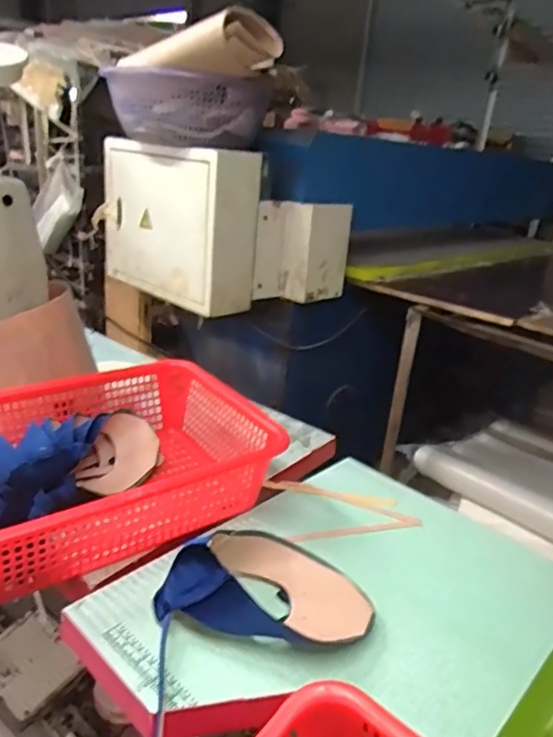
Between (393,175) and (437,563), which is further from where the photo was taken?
(393,175)

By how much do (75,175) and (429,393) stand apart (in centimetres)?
164.2

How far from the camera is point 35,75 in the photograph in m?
2.12

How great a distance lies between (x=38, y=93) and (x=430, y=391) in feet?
6.26

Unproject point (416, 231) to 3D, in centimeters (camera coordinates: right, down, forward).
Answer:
(50.6, -49.7, 203.8)

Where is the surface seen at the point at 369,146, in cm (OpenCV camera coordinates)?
(25.9, -62.1, 157.4)

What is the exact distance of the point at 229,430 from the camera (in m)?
0.95

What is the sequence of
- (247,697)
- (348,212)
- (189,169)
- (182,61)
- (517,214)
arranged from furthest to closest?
(517,214) > (348,212) > (189,169) > (182,61) > (247,697)

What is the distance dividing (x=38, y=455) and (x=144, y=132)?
2.773 feet

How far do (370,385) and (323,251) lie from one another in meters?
0.53

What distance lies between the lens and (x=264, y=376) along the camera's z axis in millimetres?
1589

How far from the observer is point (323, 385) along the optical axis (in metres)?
1.69

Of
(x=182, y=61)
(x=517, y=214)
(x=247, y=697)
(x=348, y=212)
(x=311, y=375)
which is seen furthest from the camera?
(x=517, y=214)

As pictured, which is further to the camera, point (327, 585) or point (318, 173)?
point (318, 173)

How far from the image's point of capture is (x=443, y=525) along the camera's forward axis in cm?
76.1

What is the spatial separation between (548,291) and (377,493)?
6.422 ft

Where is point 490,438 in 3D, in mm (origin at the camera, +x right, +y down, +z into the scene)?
(726, 236, 1907)

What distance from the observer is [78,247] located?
239.4 cm

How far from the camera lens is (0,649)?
4.155 feet

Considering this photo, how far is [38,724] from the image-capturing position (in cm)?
115.5

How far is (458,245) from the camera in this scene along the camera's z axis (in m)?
2.06

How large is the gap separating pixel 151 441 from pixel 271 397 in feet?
2.60

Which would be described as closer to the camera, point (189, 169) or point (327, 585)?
point (327, 585)
